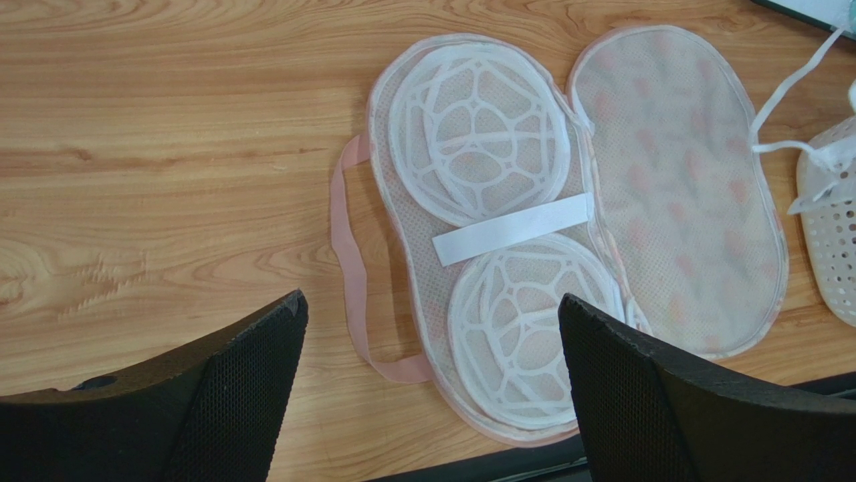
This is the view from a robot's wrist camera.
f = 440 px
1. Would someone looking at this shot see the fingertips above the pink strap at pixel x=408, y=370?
Yes.
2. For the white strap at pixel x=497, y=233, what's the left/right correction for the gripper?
Looks like 4.8 centimeters right.
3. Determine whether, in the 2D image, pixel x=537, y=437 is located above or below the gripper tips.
In the 2D image, pixel x=537, y=437 is below the gripper tips.
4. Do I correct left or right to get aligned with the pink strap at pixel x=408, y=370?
The pink strap at pixel x=408, y=370? left.
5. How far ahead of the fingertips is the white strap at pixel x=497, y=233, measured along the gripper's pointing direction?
Something like 14.0 centimeters.
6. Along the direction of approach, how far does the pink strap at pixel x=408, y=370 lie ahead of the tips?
About 5.8 centimeters, forward only.
